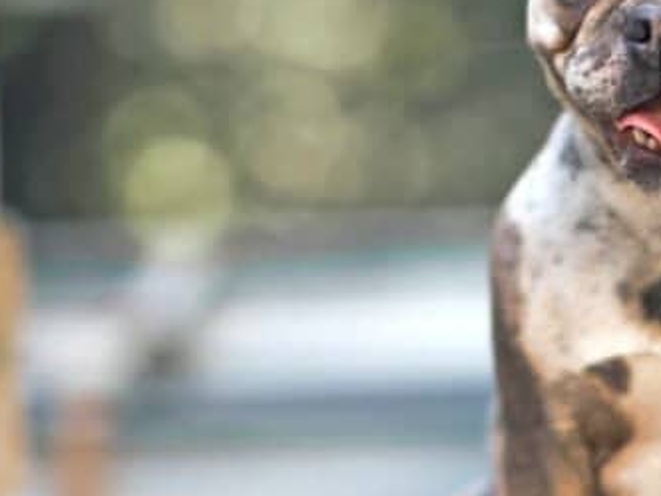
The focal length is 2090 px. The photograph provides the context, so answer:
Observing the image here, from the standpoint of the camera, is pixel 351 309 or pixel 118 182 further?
pixel 118 182

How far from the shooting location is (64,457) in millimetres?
4644

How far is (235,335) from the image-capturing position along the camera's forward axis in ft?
16.4

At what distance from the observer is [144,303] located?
16.2ft

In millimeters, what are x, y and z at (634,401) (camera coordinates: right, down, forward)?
(311, 157, 2125)

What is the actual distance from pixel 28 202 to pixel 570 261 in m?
5.99

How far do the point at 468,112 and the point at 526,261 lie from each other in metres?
5.76

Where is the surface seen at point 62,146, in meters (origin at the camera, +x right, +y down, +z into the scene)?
(-1.02, -0.39, 8.08)

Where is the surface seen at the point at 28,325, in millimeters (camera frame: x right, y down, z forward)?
(-676, 174, 4759)

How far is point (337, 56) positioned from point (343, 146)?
1.14ft

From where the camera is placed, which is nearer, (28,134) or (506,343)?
(506,343)

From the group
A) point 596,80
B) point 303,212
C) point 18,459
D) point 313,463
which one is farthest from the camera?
point 303,212

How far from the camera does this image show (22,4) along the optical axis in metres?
7.46

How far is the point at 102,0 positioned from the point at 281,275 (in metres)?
2.91

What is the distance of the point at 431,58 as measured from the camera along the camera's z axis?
26.0 feet

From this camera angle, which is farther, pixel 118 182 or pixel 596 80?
pixel 118 182

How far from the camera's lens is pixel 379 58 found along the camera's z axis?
8.00m

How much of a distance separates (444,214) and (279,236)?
8.28 ft

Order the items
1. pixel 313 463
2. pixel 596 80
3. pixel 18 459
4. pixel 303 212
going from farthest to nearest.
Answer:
pixel 303 212
pixel 313 463
pixel 18 459
pixel 596 80

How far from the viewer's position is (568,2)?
2.03 metres

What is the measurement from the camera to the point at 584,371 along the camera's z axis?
6.96ft

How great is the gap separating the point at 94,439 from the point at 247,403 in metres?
0.35

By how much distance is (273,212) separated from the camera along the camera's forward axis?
801cm
